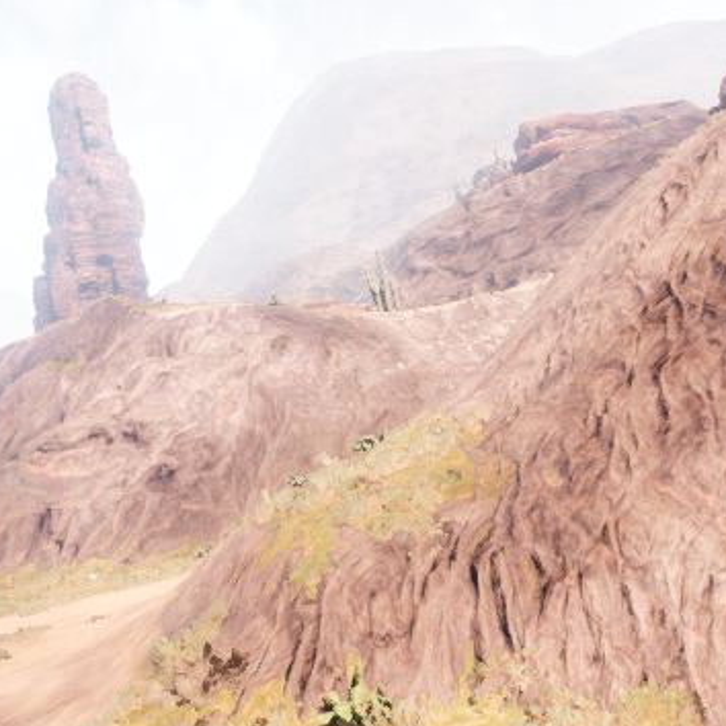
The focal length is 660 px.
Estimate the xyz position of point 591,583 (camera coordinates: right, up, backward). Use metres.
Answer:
(2.46, -2.36, -7.38)

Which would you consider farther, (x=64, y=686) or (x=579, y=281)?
(x=579, y=281)

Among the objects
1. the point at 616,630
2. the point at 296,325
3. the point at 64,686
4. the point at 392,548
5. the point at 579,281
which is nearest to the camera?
the point at 616,630

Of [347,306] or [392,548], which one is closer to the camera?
[392,548]

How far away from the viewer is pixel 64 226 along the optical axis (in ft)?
203

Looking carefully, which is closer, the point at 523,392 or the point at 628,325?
the point at 628,325

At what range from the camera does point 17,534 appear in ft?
81.4

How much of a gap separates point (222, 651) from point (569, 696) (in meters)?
4.23

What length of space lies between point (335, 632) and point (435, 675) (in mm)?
1365

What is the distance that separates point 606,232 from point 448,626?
34.6ft

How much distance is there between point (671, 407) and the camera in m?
8.29

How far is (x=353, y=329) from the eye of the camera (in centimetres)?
3330

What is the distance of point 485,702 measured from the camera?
724 cm

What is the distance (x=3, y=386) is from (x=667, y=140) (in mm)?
48283

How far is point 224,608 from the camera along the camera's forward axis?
10157 millimetres

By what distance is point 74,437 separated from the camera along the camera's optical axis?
2703 cm

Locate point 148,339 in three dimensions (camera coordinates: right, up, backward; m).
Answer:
(-9.77, 1.15, -29.45)

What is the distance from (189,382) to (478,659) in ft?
69.3

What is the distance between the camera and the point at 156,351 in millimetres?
28448

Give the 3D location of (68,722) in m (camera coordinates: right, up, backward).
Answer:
(-4.13, -4.99, -9.39)

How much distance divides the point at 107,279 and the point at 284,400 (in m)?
42.5

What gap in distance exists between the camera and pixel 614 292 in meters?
11.4

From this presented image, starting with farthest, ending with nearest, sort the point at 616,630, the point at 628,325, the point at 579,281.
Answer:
the point at 579,281 → the point at 628,325 → the point at 616,630
